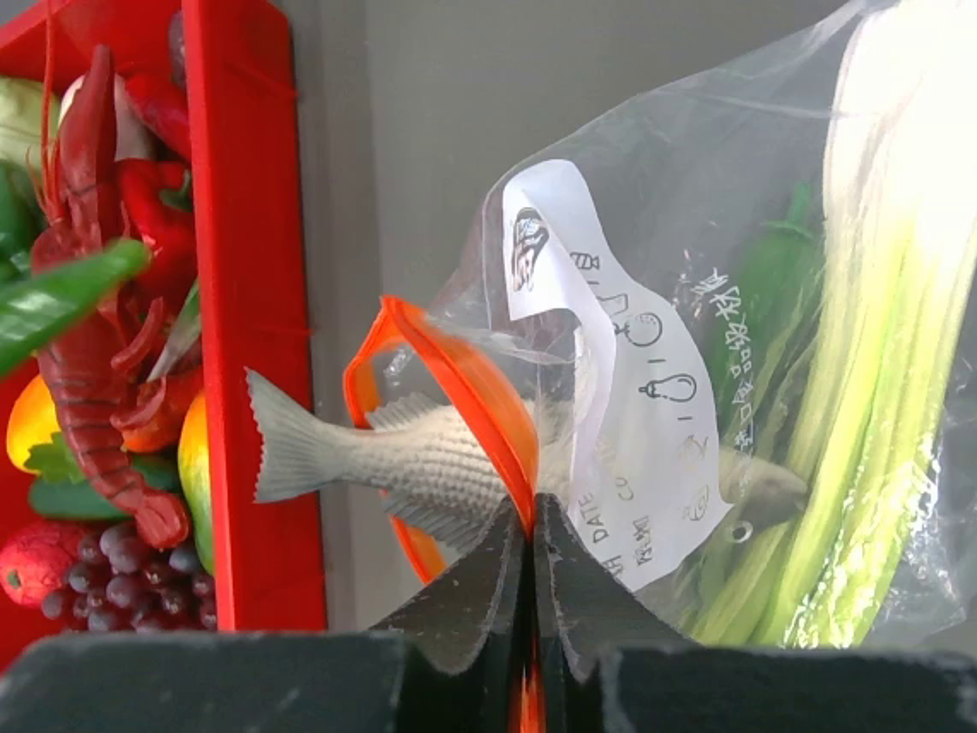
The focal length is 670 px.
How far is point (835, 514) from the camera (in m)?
0.226
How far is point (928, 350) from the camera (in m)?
0.216
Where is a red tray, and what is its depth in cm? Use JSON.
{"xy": [242, 93], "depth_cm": 36.3}
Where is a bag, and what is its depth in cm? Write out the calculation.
Position in the image: (784, 300)
Edge pixels: (686, 78), (929, 632)
Apparent size = √((929 − 686)² + (632 − 78)²) = 605 px
Real size ≈ 24.9 cm
Depth = focal length × real size / apparent size = 670 × 24.9 / 605 = 27.6 cm
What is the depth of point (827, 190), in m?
0.252
